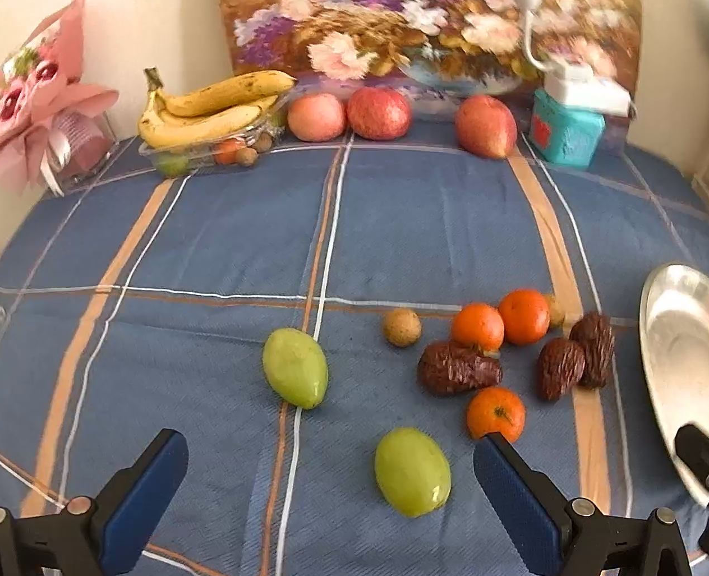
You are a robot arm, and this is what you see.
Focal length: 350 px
The spot at pixel column 489, row 571 has a depth from the camera of 0.133 m.
The spot at pixel column 396, row 272 has a depth from the camera of 0.266 m.
The spot at pixel column 279, row 266 has a depth from the camera of 0.278 m.
The spot at pixel column 167, row 403 has a depth from the camera of 0.208 m.
The spot at pixel column 275, row 488 has a depth from the camera of 0.174 m.
The spot at pixel column 490, row 286 has a depth from the camera of 0.253 m.
From where the picture was taken, the spot at pixel column 553, row 474 is about 0.166 m away.
